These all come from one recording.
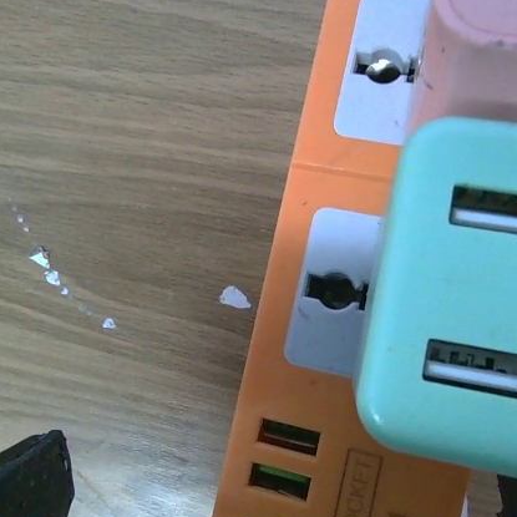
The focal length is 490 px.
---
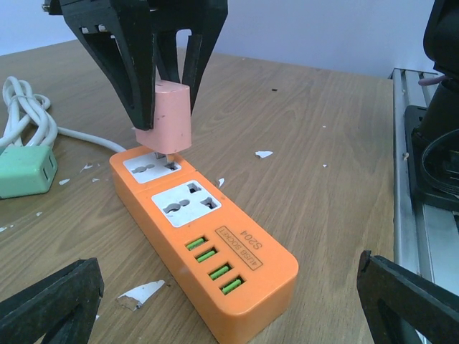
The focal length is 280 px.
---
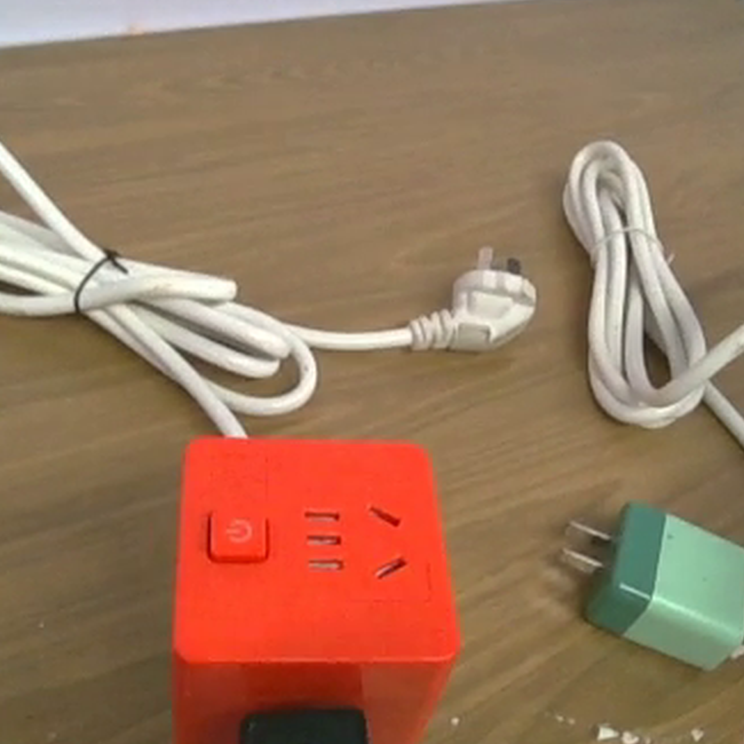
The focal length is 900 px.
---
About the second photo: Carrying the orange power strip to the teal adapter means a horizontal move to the left in the frame.
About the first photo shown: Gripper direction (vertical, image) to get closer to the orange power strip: down.
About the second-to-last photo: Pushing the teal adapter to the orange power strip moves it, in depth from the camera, closer
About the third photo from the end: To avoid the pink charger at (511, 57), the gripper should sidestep left.
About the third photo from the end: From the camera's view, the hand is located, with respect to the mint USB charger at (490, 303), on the left.
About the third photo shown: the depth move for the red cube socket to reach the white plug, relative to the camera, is farther
